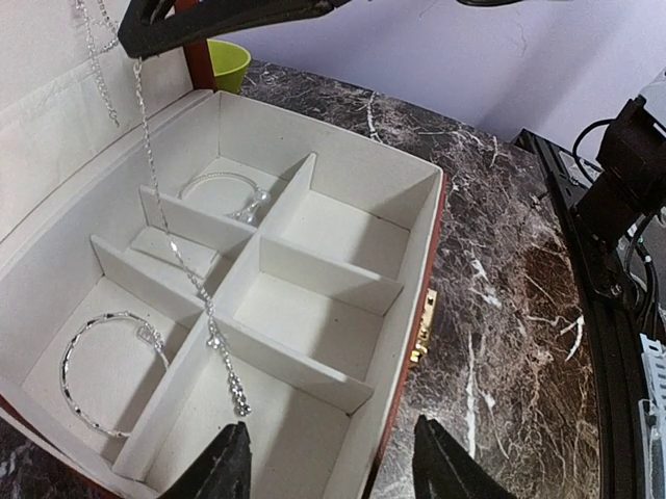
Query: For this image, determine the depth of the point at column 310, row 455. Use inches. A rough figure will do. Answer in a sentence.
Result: The range from the camera to the point at column 310, row 455 is 6 inches.
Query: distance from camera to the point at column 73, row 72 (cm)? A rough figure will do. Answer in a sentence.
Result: Seen from the camera, the point at column 73, row 72 lies at a depth of 14 centimeters.
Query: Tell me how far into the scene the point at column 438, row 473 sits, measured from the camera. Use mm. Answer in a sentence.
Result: From the lens, the point at column 438, row 473 is about 74 millimeters away.
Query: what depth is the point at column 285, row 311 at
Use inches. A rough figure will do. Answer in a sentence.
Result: The point at column 285, row 311 is at a depth of 8 inches.
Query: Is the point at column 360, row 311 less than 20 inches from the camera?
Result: yes
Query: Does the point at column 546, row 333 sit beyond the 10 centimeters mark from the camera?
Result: yes
